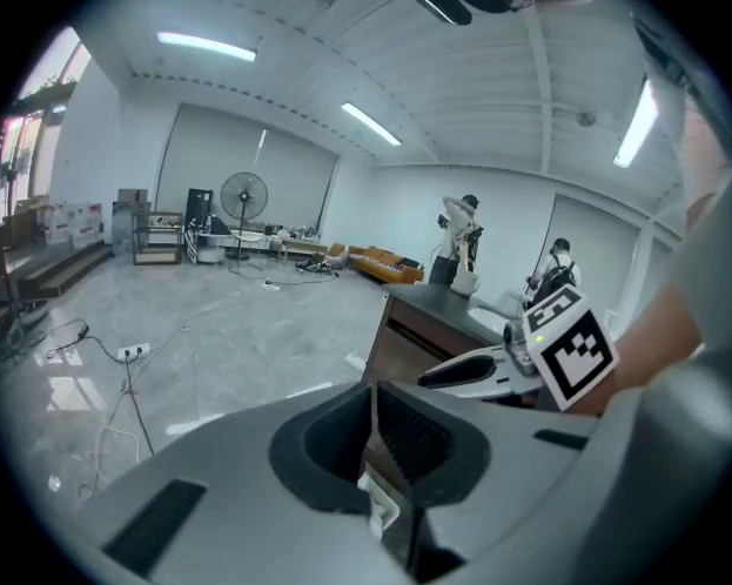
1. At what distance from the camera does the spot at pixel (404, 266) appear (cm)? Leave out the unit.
348.4
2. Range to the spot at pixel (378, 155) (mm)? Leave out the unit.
3769
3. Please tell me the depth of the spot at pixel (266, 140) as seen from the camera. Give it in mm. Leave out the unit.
2622
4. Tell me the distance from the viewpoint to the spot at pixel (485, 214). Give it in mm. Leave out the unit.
2553
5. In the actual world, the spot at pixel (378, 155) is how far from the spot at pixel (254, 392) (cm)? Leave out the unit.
503.4
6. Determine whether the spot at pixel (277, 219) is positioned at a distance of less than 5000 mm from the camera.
yes
